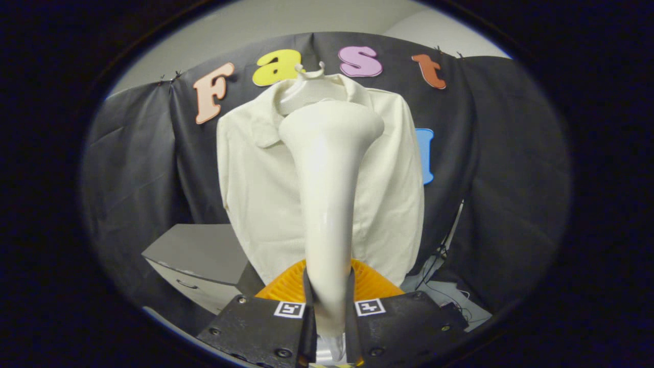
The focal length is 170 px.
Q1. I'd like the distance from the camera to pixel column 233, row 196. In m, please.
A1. Somewhere near 0.283 m.

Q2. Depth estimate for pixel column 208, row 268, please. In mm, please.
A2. Its depth is about 299 mm.

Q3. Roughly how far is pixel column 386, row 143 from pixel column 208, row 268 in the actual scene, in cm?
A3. Just about 53.2 cm.

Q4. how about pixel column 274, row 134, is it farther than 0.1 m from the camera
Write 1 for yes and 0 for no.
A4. 1

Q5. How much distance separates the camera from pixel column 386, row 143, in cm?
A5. I'd say 28.1 cm.

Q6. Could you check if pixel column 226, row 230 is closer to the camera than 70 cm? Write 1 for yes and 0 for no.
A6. 1

